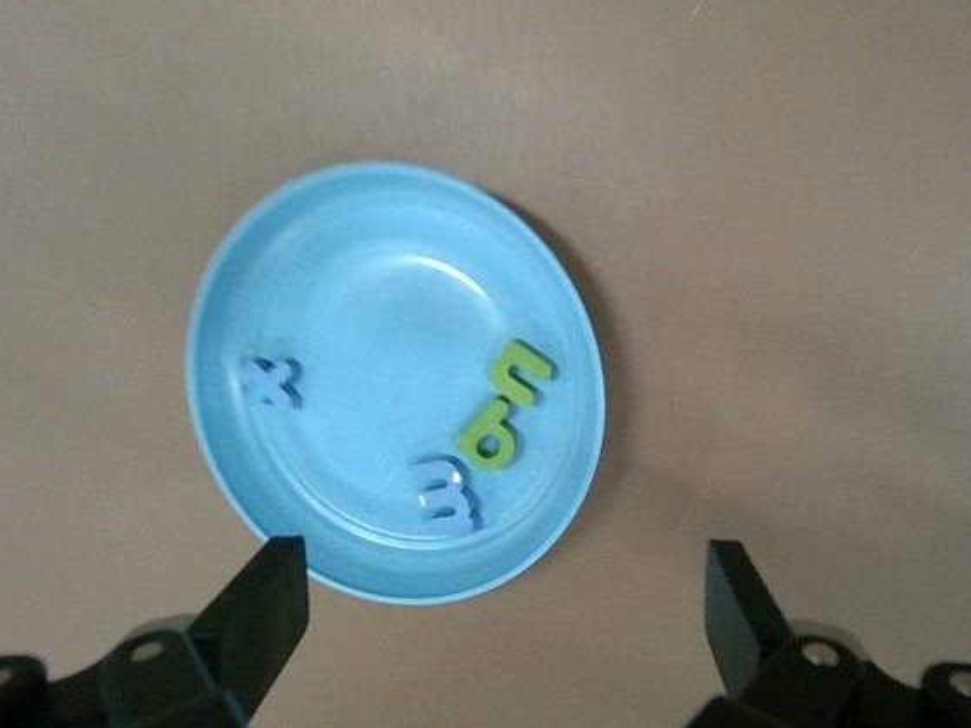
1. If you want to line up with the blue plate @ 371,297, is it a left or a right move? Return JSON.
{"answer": "left"}
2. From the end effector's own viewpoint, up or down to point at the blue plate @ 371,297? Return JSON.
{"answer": "up"}
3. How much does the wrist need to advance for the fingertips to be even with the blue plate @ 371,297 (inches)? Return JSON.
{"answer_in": 6.2}
